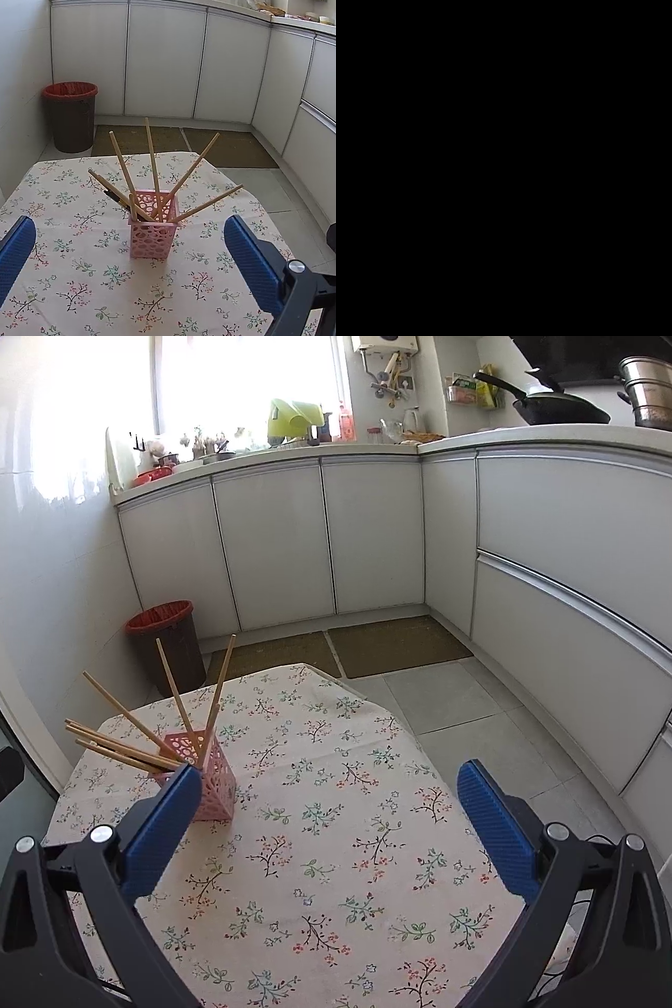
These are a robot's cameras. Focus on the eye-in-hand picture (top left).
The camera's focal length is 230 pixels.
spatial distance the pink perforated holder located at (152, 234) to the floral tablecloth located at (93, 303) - 145 mm
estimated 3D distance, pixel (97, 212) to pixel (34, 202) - 147 mm
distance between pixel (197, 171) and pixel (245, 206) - 162 mm
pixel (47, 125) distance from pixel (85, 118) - 268 mm
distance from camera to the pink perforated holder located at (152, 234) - 344 mm
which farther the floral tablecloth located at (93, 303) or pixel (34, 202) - pixel (34, 202)
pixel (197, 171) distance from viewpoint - 613 mm
